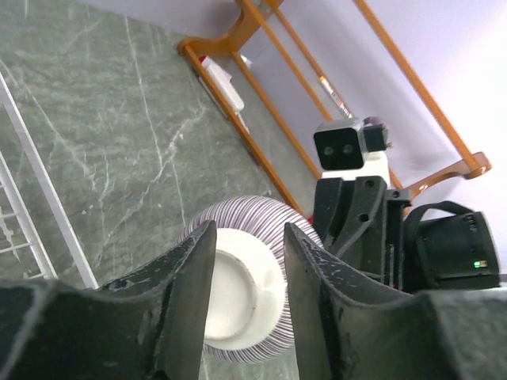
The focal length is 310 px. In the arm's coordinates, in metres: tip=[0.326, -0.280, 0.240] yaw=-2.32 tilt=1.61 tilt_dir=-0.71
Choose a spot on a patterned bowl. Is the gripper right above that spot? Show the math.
Patterned bowl: at (249, 326)
Where the gripper would land: (246, 237)
Offset right in the image ≈ 0.013 m
Offset up in the image ≈ -0.037 m
Image right, in the arm's axes = (cos(yaw), sin(yaw)) = (cos(-2.32), sin(-2.32)) = (-0.681, -0.732)
Image up, in the arm's axes = (-sin(yaw), cos(yaw)) = (0.732, -0.681)
Move = offset right × image right + offset up × image up = 0.013 × (-0.681, -0.732) + (-0.037) × (0.732, -0.681) = (-0.036, 0.016) m
New position = tip + move = (0.326, -0.280) + (-0.036, 0.016) = (0.290, -0.264) m
Length of the move = √((-0.036)² + 0.016²) = 0.039 m
Lined up (within 0.02 m)? 0.039 ≥ 0.02, so no
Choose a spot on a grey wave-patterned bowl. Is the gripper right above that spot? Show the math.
Grey wave-patterned bowl: at (261, 217)
Where the gripper would land: (246, 237)
Offset right in the image ≈ 0.008 m
Offset up in the image ≈ 0.015 m
Image right, in the arm's axes = (cos(yaw), sin(yaw)) = (cos(-2.32), sin(-2.32)) = (-0.681, -0.732)
Image up, in the arm's axes = (-sin(yaw), cos(yaw)) = (0.732, -0.681)
Move = offset right × image right + offset up × image up = 0.008 × (-0.681, -0.732) + 0.015 × (0.732, -0.681) = (0.006, -0.016) m
New position = tip + move = (0.326, -0.280) + (0.006, -0.016) = (0.332, -0.296) m
Length of the move = √(0.006² + (-0.016)²) = 0.017 m
Lined up (within 0.02 m)? 0.017 < 0.02, so yes
